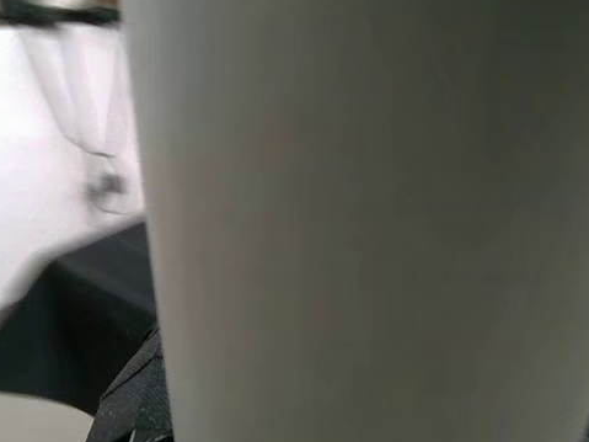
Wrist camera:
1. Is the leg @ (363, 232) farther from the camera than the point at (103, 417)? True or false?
false
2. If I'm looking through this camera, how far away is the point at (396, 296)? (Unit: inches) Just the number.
2.0
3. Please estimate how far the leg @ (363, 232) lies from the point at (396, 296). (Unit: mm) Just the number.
8
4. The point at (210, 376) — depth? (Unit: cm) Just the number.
5.8
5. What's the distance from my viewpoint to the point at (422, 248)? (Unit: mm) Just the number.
50
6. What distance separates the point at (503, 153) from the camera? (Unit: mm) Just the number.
47
